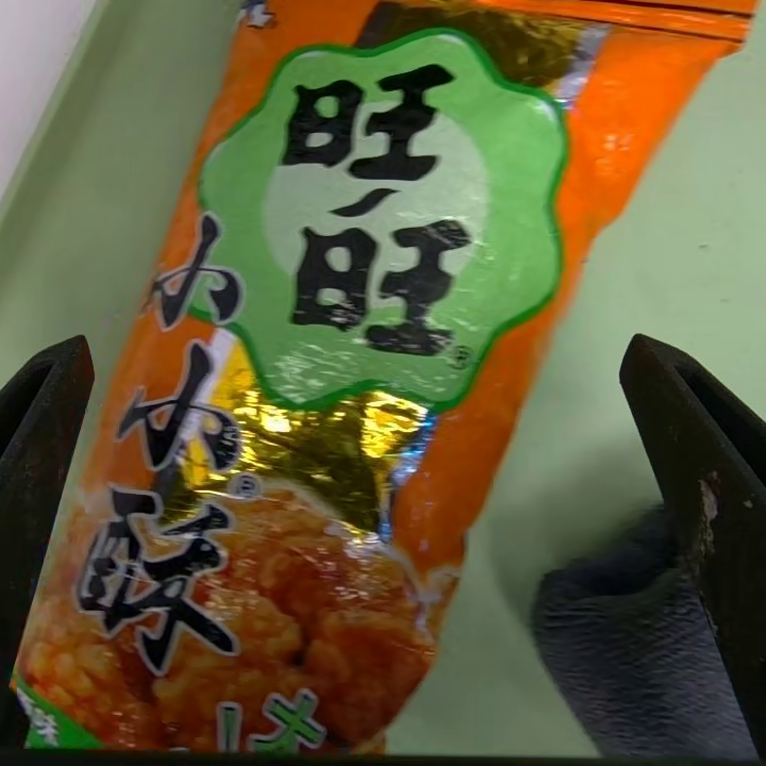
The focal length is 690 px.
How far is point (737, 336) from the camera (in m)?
0.16
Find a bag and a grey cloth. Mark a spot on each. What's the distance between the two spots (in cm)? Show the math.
Bag: at (433, 131), depth ≈ 12.2 cm
Grey cloth: at (622, 626), depth ≈ 13.0 cm
Offset in the image plane ≈ 9.8 cm
Depth offset = 13.0 - 12.2 = 0.8 cm
Total distance = sqrt(offset in the image plane^2 + depth offset^2) = sqrt(9.8^2 + 0.8^2) = 9.8 cm
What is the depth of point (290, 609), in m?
0.12
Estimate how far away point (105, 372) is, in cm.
17.3
